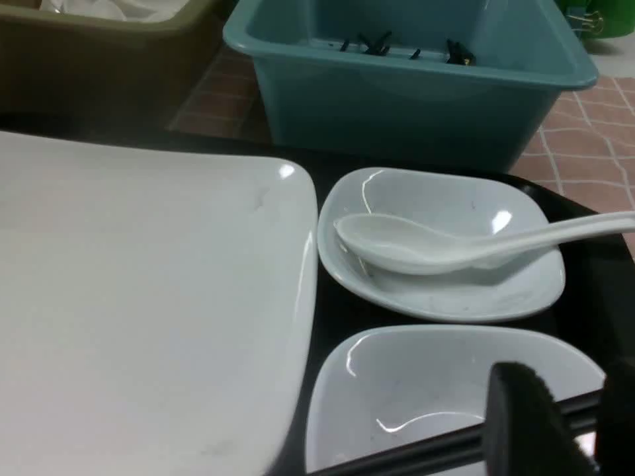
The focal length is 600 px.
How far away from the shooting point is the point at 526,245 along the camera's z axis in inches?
12.56

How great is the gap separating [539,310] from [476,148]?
0.151 m

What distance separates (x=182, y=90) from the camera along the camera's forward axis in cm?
46.0

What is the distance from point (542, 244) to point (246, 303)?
0.528 feet

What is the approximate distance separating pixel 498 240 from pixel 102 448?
8.61 inches

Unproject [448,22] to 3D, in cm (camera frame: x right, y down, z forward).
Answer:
(12.8, -21.1, 58.9)

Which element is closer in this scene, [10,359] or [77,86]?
[10,359]

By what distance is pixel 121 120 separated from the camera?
43.1 cm

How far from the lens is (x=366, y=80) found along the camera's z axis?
368mm

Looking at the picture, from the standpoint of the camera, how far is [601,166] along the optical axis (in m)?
0.451

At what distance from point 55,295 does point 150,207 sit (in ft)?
0.260

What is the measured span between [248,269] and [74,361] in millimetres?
96

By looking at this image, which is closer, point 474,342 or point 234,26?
point 474,342

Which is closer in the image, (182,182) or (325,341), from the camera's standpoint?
(325,341)

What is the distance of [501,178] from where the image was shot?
40.2 centimetres

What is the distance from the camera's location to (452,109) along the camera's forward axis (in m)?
0.378

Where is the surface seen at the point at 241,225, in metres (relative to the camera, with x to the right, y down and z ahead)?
(-0.045, -0.007, 0.355)

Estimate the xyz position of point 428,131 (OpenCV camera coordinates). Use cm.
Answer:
(7.4, -7.1, 39.7)

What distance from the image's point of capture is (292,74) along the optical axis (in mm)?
372

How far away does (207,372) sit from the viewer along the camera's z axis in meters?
0.274

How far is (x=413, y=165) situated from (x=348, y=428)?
8.79 inches
